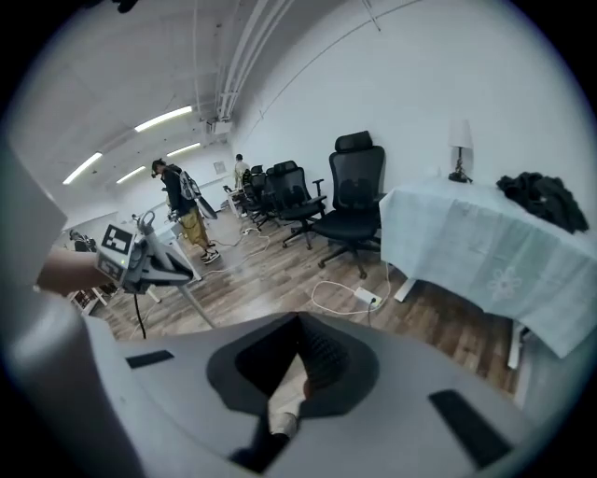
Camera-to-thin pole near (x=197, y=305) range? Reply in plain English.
The thin pole near (x=197, y=305) lies at roughly 30.0 centimeters from the camera.
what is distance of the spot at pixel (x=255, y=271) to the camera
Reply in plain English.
The spot at pixel (x=255, y=271) is at a depth of 155.8 centimeters.
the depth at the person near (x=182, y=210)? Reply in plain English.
Looking through the camera, the person near (x=182, y=210) is about 156.8 centimeters away.
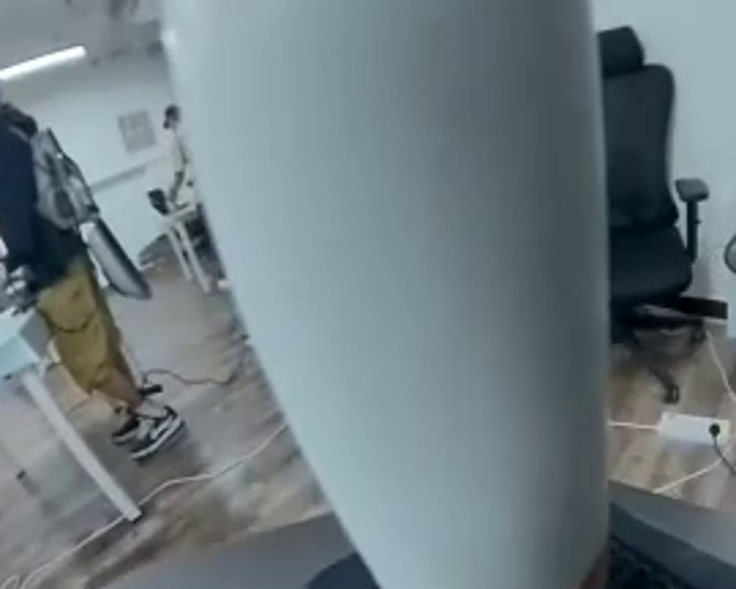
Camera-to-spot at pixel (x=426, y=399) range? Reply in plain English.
The spot at pixel (x=426, y=399) lies at roughly 3.9 centimeters from the camera.
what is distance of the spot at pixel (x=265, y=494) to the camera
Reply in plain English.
The spot at pixel (x=265, y=494) is at a depth of 138.3 centimeters.
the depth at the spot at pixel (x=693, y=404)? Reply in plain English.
Looking through the camera, the spot at pixel (x=693, y=404) is about 94.2 centimeters away.
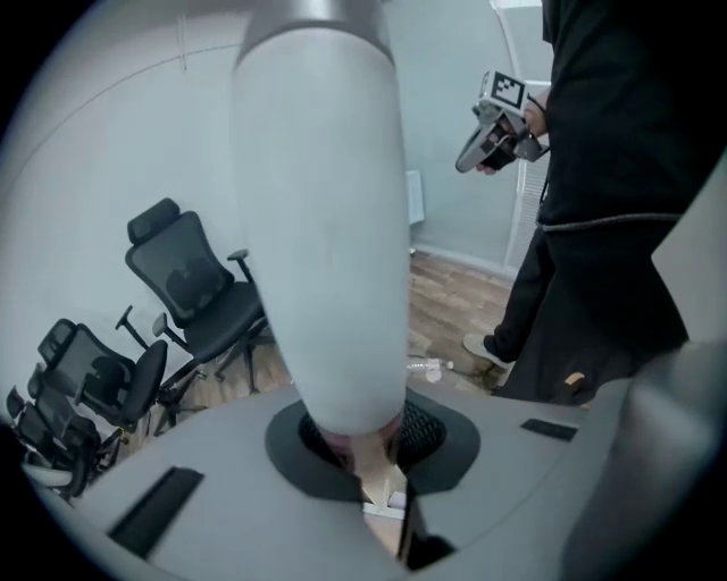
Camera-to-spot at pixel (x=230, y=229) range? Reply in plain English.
The spot at pixel (x=230, y=229) lies at roughly 96.9 centimeters from the camera.
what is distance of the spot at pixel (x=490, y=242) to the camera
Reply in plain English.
The spot at pixel (x=490, y=242) is at a depth of 115.9 centimeters.
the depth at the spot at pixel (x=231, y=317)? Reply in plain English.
Looking through the camera, the spot at pixel (x=231, y=317) is about 72.3 centimeters away.
